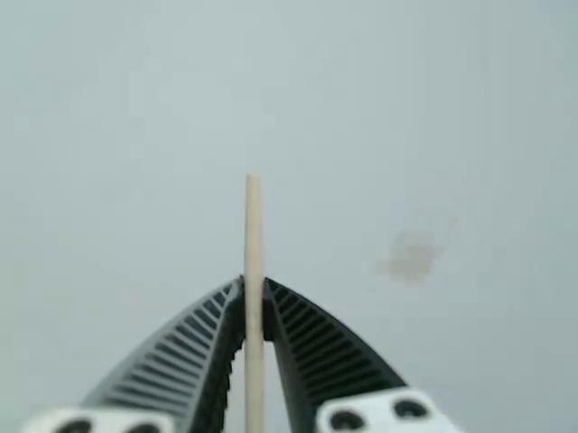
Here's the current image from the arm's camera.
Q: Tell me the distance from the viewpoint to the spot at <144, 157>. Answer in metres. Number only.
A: 0.390
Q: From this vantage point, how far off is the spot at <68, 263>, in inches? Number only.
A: 15.7
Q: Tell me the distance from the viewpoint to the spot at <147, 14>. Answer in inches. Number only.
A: 14.3
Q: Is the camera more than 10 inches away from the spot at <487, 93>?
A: yes
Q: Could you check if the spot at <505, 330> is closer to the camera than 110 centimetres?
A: yes
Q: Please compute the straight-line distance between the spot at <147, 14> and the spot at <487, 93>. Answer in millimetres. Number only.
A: 338
